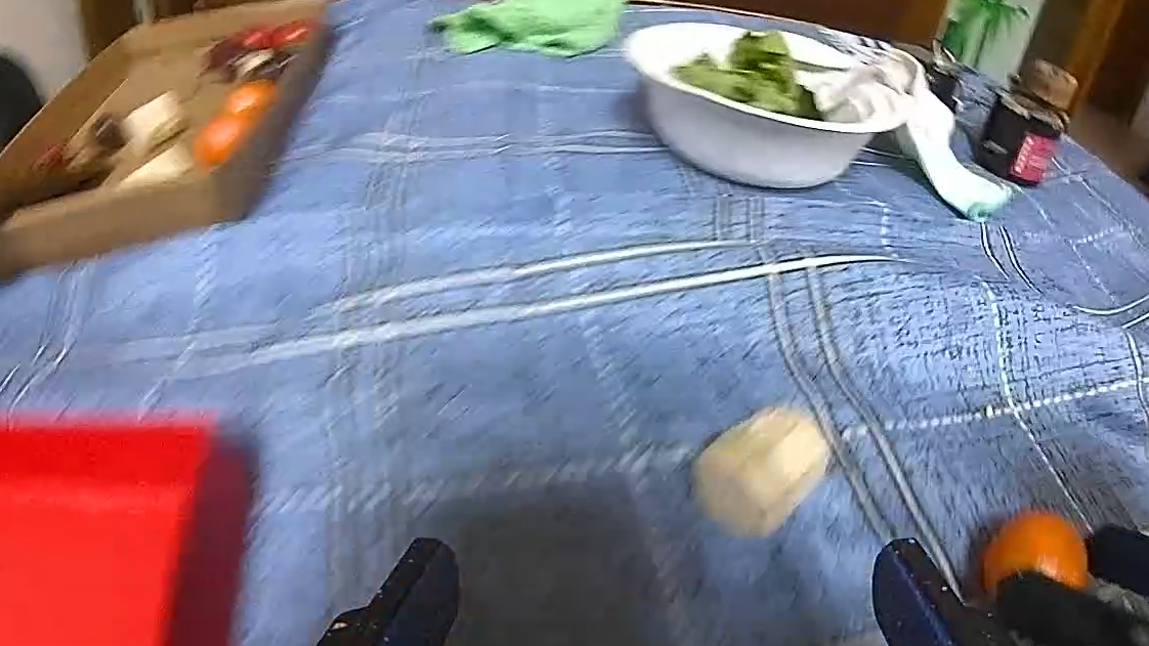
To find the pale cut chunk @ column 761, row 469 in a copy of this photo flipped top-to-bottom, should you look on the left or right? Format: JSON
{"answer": "right"}
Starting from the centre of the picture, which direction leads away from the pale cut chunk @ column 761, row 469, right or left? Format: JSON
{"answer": "left"}
